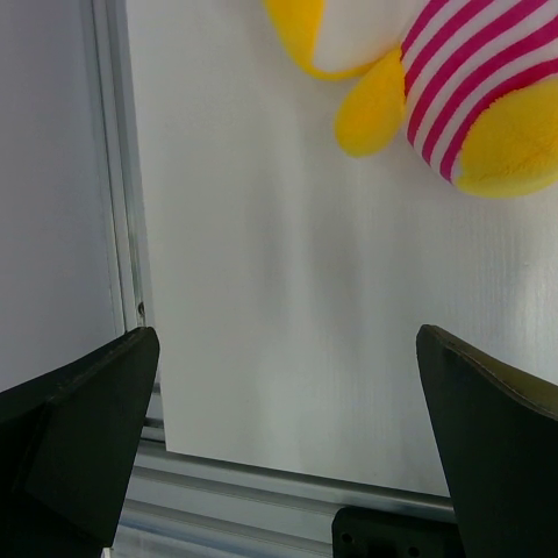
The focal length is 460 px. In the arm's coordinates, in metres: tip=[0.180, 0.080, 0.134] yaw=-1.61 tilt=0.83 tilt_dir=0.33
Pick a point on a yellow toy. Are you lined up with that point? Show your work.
Yellow toy: at (510, 87)
Going straight down, the gripper lands at: (365, 290)
Offset right in the picture ≈ 0.067 m
Offset up in the picture ≈ 0.086 m
Picture right, in the arm's axes = (cos(yaw), sin(yaw)) = (cos(-1.61), sin(-1.61)) = (-0.039, -0.999)
Picture up, in the arm's axes = (-sin(yaw), cos(yaw)) = (0.999, -0.039)
Move = offset right × picture right + offset up × picture up = 0.067 × (-0.039, -0.999) + 0.086 × (0.999, -0.039) = (0.083, -0.070) m
Target = tip + move = (0.180, 0.080) + (0.083, -0.070) = (0.263, 0.010) m
Distance to move = √(0.083² + (-0.070)²) = 0.109 m
Lined up (within 0.02 m)? 0.109 ≥ 0.02, so no
